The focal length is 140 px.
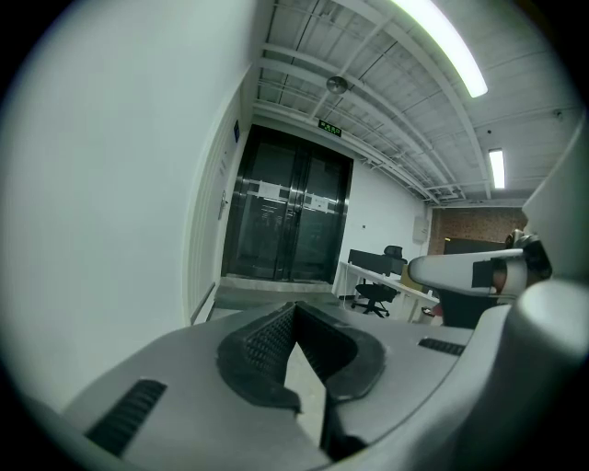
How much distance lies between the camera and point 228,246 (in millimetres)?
1940

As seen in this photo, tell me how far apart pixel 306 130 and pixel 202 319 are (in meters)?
3.021

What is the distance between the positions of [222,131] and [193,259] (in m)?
1.047

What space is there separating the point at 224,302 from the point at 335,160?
2.960 meters

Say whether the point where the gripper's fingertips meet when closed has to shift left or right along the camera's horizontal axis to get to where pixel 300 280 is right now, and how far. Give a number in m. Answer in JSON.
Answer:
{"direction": "right", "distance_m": 0.099}

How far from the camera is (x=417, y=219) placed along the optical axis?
3.144 metres

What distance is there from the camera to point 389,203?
2730mm

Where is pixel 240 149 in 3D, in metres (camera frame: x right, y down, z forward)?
(-0.733, -1.173, 1.653)

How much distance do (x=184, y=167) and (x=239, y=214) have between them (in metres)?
1.494

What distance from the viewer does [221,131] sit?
0.873 meters

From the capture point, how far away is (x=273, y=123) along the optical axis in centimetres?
191.5

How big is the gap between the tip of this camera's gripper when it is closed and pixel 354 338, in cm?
5.8

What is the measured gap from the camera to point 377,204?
262.1 centimetres

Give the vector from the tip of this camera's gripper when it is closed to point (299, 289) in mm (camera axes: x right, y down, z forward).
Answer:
(79, 867, 2153)

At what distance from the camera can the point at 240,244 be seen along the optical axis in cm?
204.6

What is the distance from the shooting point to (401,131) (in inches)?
54.37

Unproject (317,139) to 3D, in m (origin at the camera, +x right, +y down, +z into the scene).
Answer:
(0.415, -1.693, 2.149)

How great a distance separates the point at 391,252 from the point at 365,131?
2058 millimetres

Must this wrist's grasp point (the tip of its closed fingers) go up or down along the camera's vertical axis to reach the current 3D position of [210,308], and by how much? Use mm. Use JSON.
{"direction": "down", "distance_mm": 793}

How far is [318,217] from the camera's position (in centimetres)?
238.8

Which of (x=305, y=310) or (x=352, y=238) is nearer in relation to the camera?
(x=305, y=310)

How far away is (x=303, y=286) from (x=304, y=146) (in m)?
2.434

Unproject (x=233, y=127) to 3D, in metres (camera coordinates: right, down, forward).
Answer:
(-0.602, -1.065, 1.103)

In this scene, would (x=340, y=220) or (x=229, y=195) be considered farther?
(x=340, y=220)

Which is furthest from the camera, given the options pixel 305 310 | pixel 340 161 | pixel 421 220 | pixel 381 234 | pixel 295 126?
pixel 421 220

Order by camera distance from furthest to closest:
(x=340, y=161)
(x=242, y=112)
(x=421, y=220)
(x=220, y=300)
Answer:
(x=421, y=220)
(x=340, y=161)
(x=220, y=300)
(x=242, y=112)

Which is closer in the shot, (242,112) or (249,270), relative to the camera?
(242,112)
